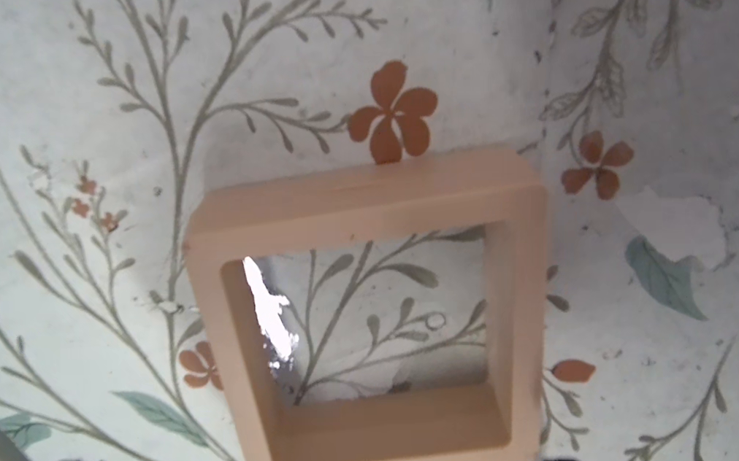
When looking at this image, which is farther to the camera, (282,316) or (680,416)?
(680,416)

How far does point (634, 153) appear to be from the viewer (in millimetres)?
112

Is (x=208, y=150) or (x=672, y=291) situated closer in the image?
(x=208, y=150)

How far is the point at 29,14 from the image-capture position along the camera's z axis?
9.0cm

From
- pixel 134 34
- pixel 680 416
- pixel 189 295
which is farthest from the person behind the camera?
pixel 680 416

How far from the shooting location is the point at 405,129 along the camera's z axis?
0.105 m

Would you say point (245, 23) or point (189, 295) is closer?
point (245, 23)

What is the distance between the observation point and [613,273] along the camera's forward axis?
0.125 m

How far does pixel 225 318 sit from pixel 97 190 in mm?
41

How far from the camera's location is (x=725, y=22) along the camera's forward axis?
10.2 centimetres

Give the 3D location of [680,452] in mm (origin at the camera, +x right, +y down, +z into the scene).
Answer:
(89, 59, 151)

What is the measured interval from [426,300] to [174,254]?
0.204 feet

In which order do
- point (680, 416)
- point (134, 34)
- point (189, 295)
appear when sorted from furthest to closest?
point (680, 416), point (189, 295), point (134, 34)

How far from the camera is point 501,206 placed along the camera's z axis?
96 mm

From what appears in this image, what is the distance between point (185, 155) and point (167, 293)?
0.035 meters

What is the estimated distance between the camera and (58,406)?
0.132m

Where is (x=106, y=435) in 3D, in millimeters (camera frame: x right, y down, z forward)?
(-76, 55, 137)

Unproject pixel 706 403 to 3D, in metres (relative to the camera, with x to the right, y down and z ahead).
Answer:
(0.091, 0.044, 0.144)

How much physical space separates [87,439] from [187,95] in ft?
0.331

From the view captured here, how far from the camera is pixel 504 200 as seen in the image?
9.6cm

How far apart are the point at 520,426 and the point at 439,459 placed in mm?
20

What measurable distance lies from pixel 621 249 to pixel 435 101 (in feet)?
0.188

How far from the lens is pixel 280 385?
5.17 inches
